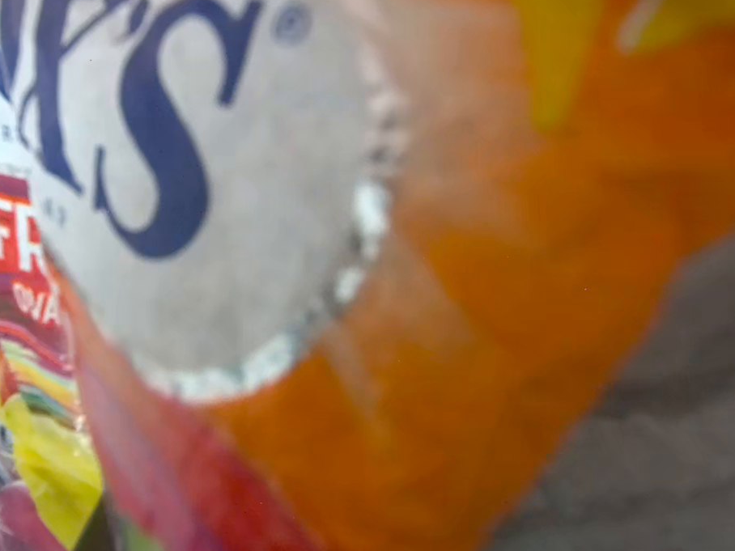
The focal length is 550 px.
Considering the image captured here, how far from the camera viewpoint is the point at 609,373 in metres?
0.068

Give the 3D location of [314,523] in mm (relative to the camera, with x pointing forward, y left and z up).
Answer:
(63, 6, -25)

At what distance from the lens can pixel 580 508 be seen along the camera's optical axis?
74 mm

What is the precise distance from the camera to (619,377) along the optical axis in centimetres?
6.9

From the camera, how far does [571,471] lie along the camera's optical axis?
7.4cm

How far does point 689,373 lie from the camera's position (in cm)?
6.5

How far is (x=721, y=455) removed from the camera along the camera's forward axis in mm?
65

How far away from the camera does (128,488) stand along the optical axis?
65 millimetres

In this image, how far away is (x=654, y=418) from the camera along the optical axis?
6.8 cm

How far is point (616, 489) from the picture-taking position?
2.81 inches
